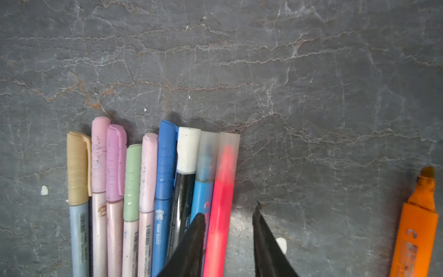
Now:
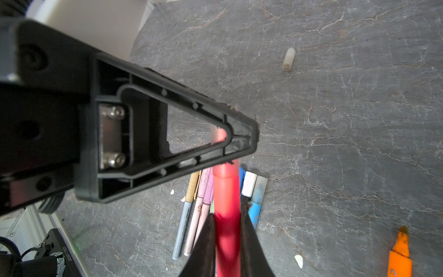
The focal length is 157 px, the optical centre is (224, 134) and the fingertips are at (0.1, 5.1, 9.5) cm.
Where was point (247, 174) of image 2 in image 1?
[181, 133]
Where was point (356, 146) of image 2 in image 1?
[366, 49]
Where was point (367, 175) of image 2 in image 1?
[380, 97]
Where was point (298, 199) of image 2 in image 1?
[275, 157]
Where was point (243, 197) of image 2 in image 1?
[181, 176]
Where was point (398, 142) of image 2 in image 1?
[431, 31]
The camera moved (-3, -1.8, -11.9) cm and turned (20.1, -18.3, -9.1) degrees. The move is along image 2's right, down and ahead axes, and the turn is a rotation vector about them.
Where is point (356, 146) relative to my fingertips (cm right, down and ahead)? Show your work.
In image 1: (366, 49)
Lens distortion: small
Corrected for the turn = (366, 49) rotated by (-20.1, 18.3, 9.1) degrees = (481, 123)
Shift in x = 481 - 356 = 125 px
Pixels from centre = 481 - 224 = 257 px
Depth = (focal length * move right - pixels from centre * move ahead) / shift = (157 * (-3) - 257 * (-11.9)) / 125 = (-471 - (-3058.3)) / 125 = 2587.3 / 125 = 20.7 cm
Right of the camera = (x - centre x) * depth / focal length = (356 - 224) * 20.7 / 157 = 17.4 cm
Down from the camera = (y - centre y) * depth / focal length = (146 - 134) * 20.7 / 157 = 1.6 cm
Offset = (right, down, depth) - fingertips = (17.4, 1.6, 20.7) - (0.1, 5.1, 9.5) = (17.3, -3.5, 11.2) cm
Between the fingers? no
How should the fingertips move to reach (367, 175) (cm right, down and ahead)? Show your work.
In image 1: (380, 97)
Lens distortion: small
Corrected for the turn = (380, 97) rotated by (-20.1, 18.3, 9.1) degrees = (537, 193)
Shift in x = 537 - 367 = 170 px
Pixels from centre = 537 - 224 = 313 px
Depth = (focal length * move right - pixels from centre * move ahead) / shift = (157 * (-3) - 313 * (-11.9)) / 170 = (-471 - (-3724.7)) / 170 = 3253.7 / 170 = 19.1 cm
Right of the camera: about 17.4 cm
Down from the camera: about 4.6 cm
Offset = (right, down, depth) - fingertips = (17.4, 4.6, 19.1) - (0.1, 5.1, 9.5) = (17.3, -0.5, 9.6) cm
Between the fingers? no
